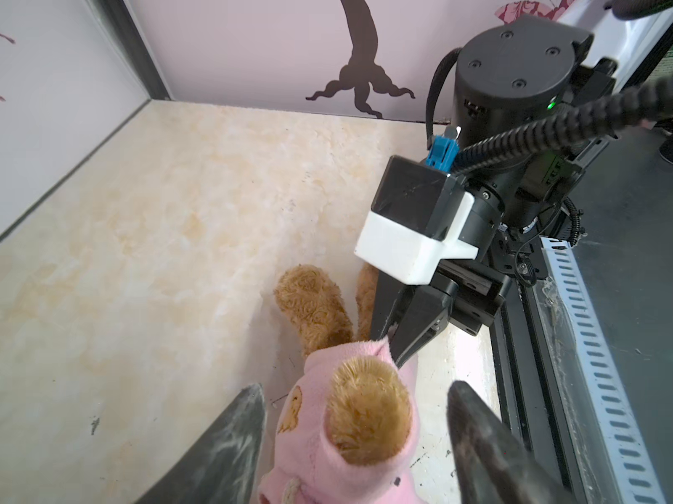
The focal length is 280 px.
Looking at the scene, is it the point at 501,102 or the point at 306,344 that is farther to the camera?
the point at 306,344

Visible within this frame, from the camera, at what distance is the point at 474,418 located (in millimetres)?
76

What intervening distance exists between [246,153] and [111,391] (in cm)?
39.4

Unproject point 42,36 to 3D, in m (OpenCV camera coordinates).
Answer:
(-0.516, -0.355, 0.514)

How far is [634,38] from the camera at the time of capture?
0.608ft

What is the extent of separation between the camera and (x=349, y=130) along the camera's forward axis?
57.5cm

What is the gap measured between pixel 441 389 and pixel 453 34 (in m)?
0.578

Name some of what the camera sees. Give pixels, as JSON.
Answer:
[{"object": "shaggy golden-brown plush teddy bear", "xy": [366, 418]}]

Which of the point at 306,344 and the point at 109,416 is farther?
the point at 109,416

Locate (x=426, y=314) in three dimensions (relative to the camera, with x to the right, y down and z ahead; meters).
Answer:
(0.057, 0.036, 0.173)

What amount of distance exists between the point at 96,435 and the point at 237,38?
2.188 ft

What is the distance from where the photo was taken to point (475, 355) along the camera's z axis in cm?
32.2

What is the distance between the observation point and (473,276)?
0.174 m

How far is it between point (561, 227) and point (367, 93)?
466 millimetres

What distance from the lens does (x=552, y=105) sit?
146 millimetres

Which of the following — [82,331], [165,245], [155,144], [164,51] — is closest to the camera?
[82,331]

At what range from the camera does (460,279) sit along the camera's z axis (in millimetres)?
178

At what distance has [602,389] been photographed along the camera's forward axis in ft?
0.956
